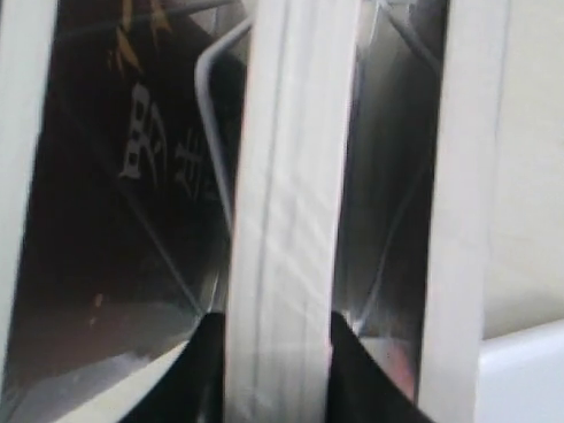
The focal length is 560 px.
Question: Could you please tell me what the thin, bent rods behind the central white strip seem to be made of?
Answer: Metal wire

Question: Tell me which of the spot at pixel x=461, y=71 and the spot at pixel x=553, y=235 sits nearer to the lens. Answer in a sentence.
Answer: The spot at pixel x=461, y=71 is nearer the lens.

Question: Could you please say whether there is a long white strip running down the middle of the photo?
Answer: Yes, a long white strip runs down the middle.

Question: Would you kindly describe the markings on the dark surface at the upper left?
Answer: It has pale and orange-toned written characters on it.

